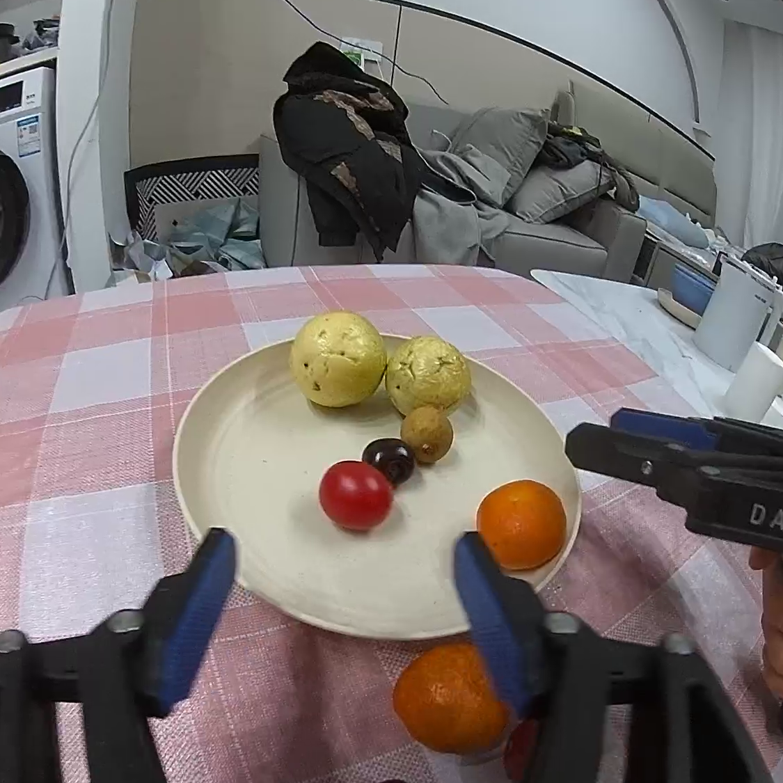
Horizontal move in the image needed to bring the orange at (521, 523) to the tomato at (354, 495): left.
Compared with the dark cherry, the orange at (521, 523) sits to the right in the photo.
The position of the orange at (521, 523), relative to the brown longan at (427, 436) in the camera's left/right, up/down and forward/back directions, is 0.031 m right, 0.034 m down and 0.046 m back.
